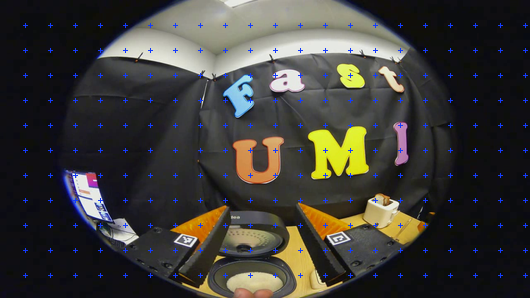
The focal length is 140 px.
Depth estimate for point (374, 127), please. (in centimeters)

51.9

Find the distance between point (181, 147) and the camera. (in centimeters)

73.7

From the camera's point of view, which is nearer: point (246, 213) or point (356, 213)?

point (246, 213)

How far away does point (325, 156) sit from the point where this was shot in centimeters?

62.1

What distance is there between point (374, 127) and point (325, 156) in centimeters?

35.4

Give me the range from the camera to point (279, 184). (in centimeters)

69.2

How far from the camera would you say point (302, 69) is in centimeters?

67.5

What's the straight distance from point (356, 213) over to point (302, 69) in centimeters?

109.9

